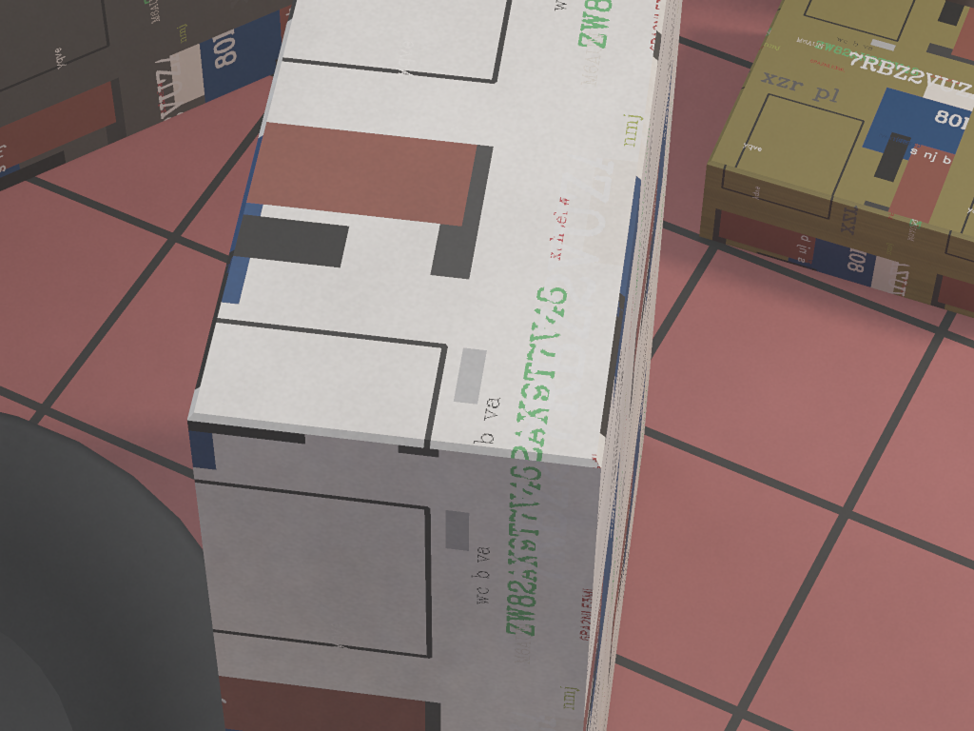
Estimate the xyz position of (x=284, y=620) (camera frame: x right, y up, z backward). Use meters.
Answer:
(-0.029, -0.037, -0.416)

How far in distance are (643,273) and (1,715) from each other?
0.632ft

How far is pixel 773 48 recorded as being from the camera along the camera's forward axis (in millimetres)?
680

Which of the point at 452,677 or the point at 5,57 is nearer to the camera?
the point at 452,677

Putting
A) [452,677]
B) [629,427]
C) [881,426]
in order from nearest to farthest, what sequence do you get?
[452,677] → [629,427] → [881,426]

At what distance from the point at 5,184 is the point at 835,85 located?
0.652 feet

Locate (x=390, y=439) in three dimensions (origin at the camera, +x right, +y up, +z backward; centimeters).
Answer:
(-1.3, -1.0, -37.8)

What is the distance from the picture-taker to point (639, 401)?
1.827 feet

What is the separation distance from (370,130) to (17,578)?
227 millimetres

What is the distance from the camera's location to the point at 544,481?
380 millimetres

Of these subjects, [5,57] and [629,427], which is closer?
[629,427]

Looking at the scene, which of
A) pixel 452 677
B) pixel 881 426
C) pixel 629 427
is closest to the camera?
pixel 452 677

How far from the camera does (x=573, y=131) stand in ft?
1.350

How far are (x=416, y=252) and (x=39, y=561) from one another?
0.234 meters

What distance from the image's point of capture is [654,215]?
510 mm

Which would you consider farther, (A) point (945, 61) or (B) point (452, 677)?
(A) point (945, 61)

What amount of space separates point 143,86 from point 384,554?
1.016ft

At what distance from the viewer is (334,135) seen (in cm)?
41.0

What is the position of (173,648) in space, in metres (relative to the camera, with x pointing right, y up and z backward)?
(-0.064, -0.058, -0.588)

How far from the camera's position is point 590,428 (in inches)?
14.91

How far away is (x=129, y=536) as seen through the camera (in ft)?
1.972

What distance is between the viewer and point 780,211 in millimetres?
661

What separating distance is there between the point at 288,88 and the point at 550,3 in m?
0.042
